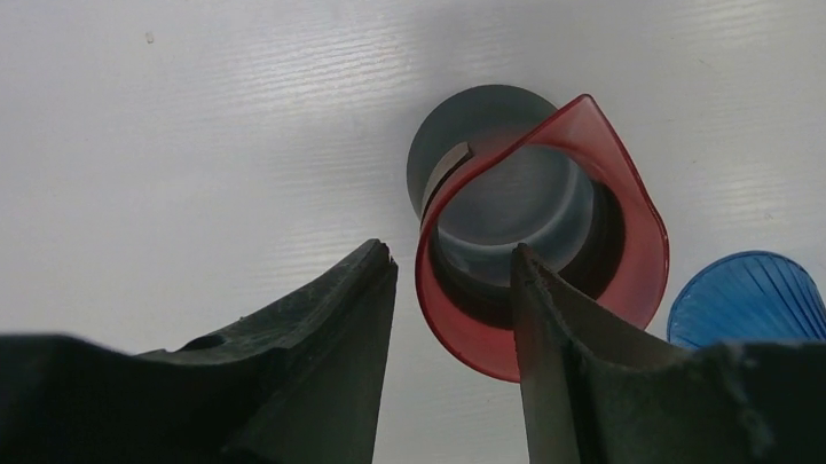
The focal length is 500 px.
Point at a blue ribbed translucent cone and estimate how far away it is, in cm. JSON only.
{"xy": [750, 297], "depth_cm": 27.7}
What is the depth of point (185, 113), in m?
0.247
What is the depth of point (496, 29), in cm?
24.5
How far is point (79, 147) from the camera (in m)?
0.249
